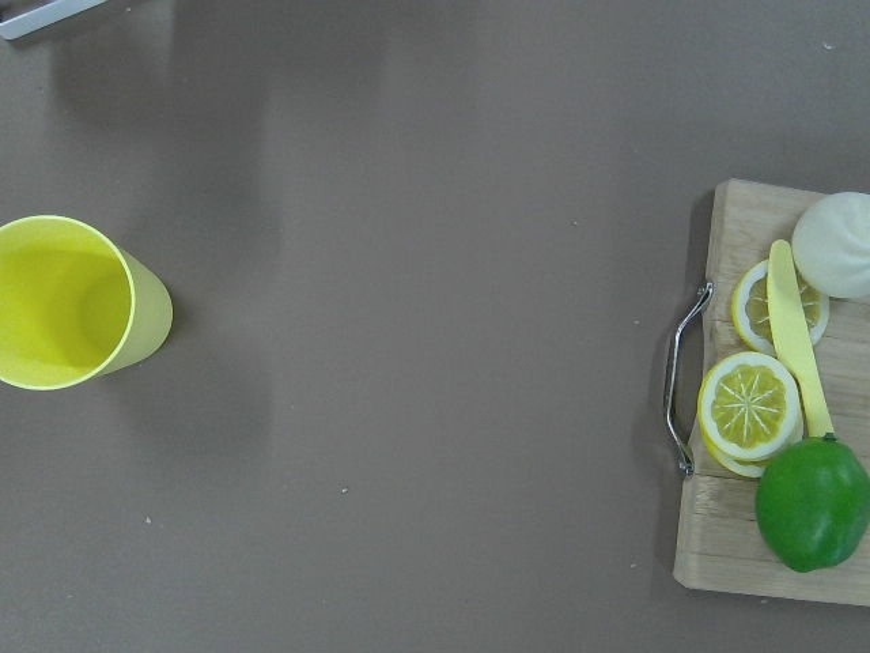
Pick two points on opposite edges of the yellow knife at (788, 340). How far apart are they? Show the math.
Actual span ≈ 2.2 cm
Edges: (773, 344), (809, 336)
Span in pixels = √((809 - 773)² + (344 - 336)²) = 37 px
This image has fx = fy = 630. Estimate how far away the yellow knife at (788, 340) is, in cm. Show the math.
Distance from the camera = focal length × actual span / span in pixels = 630 × 2.2 / 37 = 37.5 cm
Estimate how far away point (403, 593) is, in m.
0.358
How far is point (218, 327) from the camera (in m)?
0.356
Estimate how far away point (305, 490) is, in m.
0.356
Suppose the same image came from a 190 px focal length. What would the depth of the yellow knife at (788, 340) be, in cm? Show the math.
Distance from the camera = focal length × actual span / span in pixels = 190 × 2.2 / 37 = 11.3 cm
